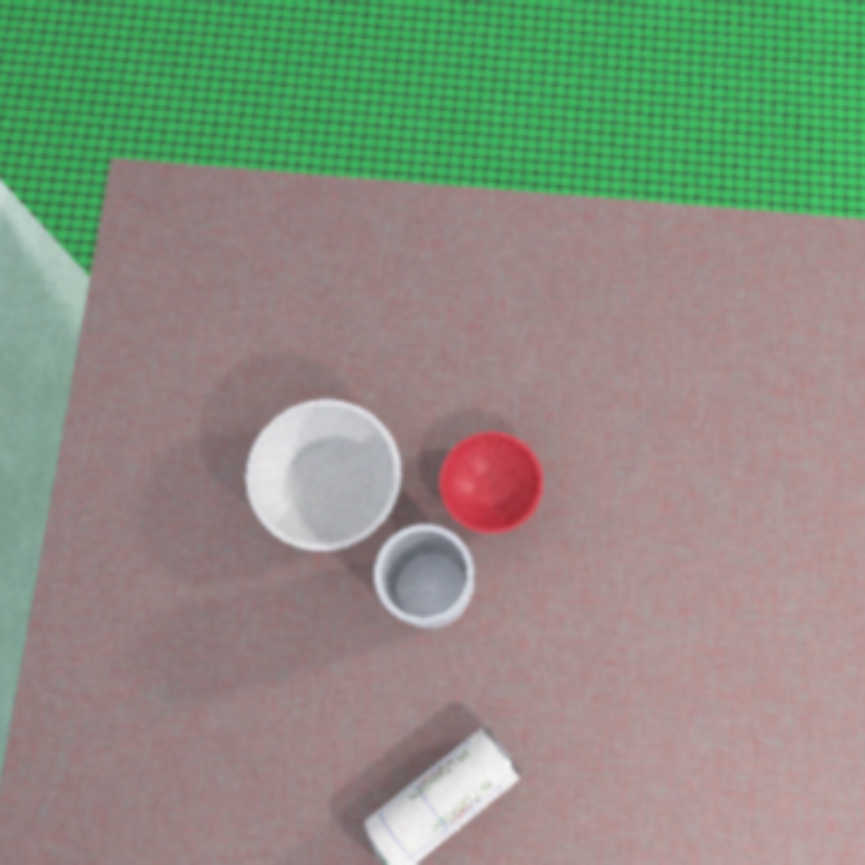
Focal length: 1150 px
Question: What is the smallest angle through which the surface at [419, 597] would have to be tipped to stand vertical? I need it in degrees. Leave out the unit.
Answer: 90

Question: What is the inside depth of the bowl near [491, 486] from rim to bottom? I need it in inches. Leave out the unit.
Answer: 1.0

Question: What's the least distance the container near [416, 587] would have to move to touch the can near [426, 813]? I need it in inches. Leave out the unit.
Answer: 3.7

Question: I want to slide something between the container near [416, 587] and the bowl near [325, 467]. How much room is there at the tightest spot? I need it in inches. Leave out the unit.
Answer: 1.0

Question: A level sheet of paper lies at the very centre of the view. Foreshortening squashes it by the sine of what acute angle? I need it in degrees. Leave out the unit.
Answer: 76

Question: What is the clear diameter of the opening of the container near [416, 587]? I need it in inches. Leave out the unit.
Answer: 2.8

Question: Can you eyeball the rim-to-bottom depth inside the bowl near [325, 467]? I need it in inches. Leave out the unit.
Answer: 2.0

